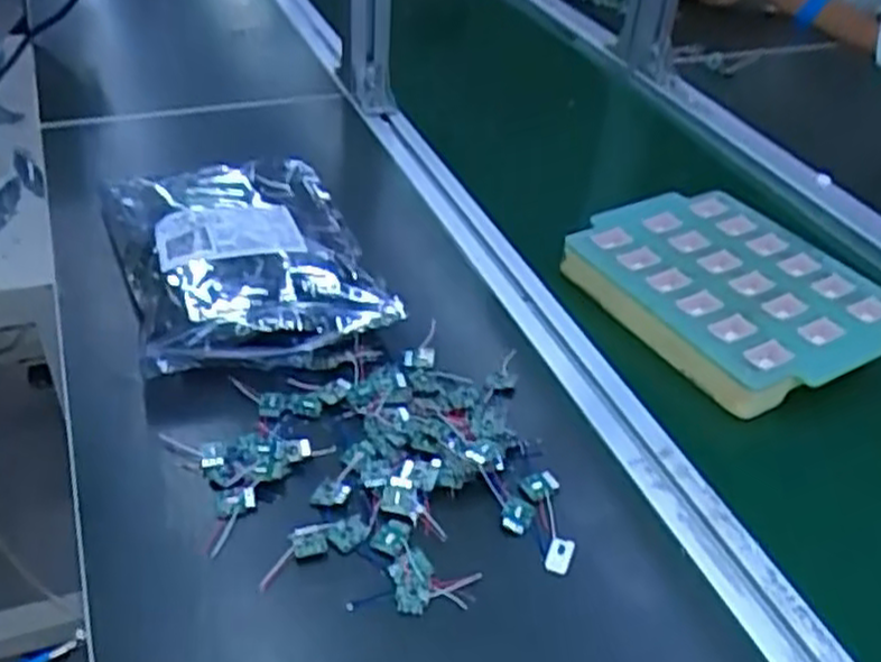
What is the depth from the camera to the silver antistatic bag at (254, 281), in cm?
61.4
